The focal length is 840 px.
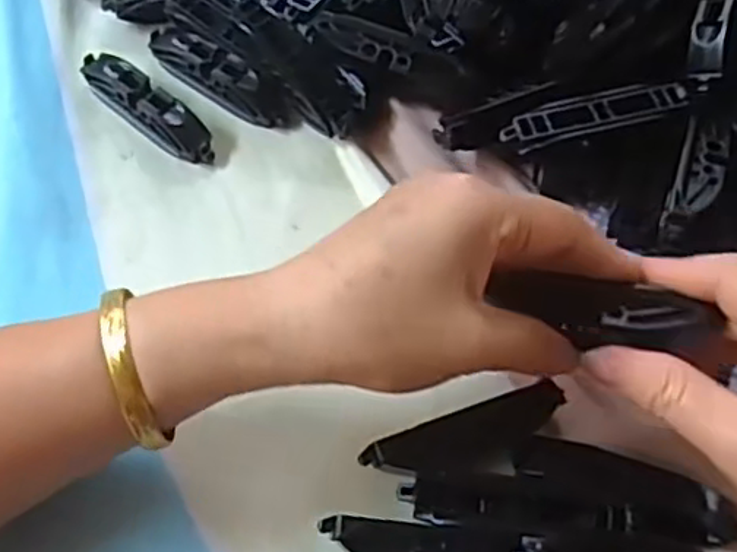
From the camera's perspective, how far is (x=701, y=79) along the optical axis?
391 millimetres

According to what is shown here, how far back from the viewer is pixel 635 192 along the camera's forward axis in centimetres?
38.0

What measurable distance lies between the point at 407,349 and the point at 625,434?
128mm

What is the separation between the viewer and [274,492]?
0.310 metres

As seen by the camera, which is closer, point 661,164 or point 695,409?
point 695,409

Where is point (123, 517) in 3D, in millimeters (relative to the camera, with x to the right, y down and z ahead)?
(-90, 89, 301)

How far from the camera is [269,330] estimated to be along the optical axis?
0.247 meters

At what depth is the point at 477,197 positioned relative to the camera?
0.260 metres

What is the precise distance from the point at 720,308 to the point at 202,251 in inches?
7.92

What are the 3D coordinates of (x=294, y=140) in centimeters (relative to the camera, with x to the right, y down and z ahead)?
(-3.6, -6.4, 39.5)

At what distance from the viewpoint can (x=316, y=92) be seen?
1.258ft

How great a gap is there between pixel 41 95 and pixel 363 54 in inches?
6.18

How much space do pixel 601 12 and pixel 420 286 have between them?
197 mm

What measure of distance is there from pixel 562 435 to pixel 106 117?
248 millimetres

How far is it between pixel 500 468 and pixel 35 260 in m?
0.208

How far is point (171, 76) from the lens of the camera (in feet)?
1.339

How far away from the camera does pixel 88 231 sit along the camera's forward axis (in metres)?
0.359

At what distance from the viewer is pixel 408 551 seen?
0.296 meters

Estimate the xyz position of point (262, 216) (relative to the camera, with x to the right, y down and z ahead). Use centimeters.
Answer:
(-4.9, -2.7, 37.5)
